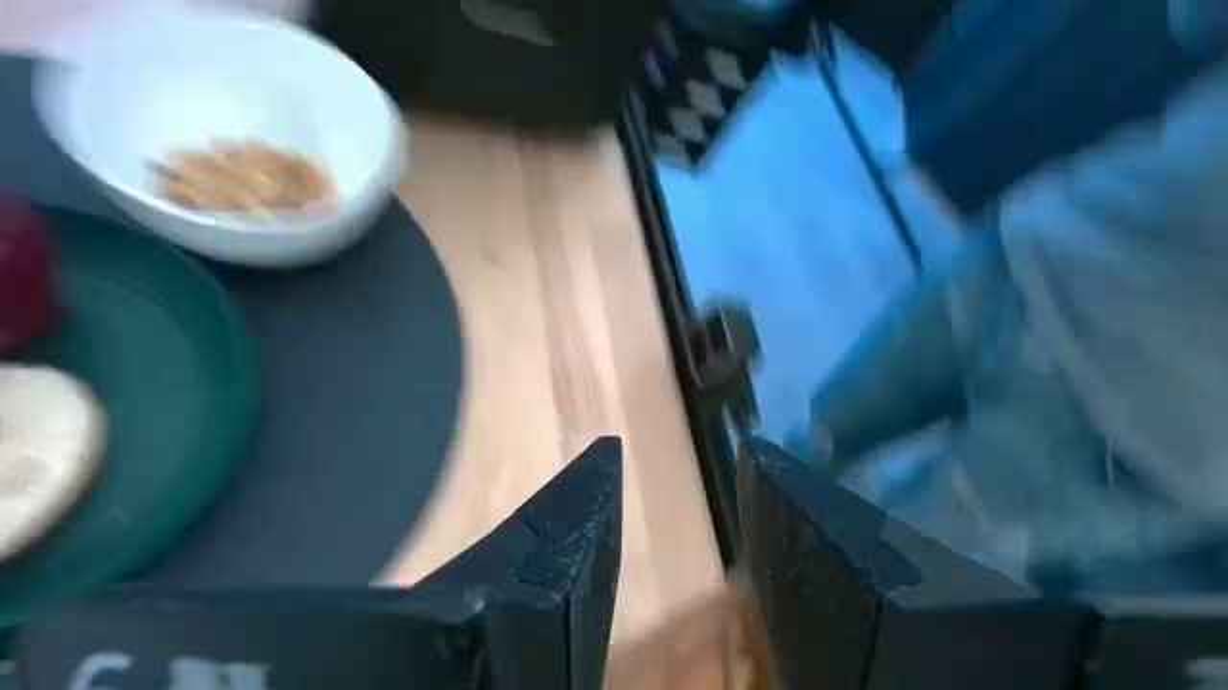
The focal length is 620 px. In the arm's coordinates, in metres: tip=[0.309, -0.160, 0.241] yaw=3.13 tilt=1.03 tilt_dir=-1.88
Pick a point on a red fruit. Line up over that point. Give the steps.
Red fruit: pixel (27, 252)
Going straight down, the gripper lands at: (412, 664)
Offset right in the picture ≈ -0.193 m
Offset up in the picture ≈ 0.132 m
Picture right, in the arm's axes = (cos(yaw), sin(yaw)) = (cos(3.13), sin(3.13)) = (-1.000, 0.012)
Picture up, in the arm's axes = (-sin(yaw), cos(yaw)) = (-0.012, -1.000)
Move = offset right × picture right + offset up × picture up = -0.193 × (-1.000, 0.012) + 0.132 × (-0.012, -1.000) = (0.191, -0.134) m
New position = tip + move = (0.309, -0.160) + (0.191, -0.134) = (0.500, -0.294) m
Distance to move = √(0.191² + (-0.134)²) = 0.233 m
Lined up to begin with (within 0.02 m)? 0.233 ≥ 0.02, so no
